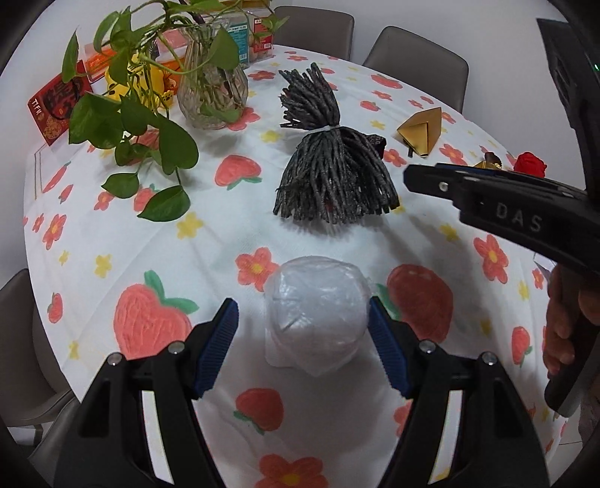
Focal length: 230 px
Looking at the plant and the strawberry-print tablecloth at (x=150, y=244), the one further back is the plant.
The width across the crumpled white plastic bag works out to 49 millimetres.
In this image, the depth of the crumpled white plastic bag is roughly 99 millimetres.
